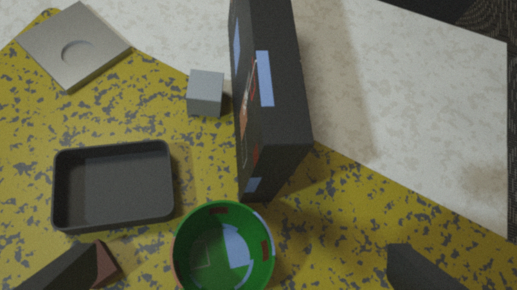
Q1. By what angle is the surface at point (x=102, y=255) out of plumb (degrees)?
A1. 89

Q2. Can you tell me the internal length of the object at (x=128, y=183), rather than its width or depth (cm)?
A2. 8.8

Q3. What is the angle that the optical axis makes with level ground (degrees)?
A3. 66

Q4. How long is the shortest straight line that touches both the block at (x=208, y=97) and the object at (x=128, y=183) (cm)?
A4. 4.2

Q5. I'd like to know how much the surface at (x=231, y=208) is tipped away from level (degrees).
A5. 85

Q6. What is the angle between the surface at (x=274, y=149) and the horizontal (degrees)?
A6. 90

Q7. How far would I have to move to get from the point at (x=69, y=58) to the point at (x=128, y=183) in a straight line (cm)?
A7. 14.4

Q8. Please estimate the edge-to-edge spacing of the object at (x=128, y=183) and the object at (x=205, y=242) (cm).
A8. 1.8

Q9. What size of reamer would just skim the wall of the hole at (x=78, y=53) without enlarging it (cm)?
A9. 3.2

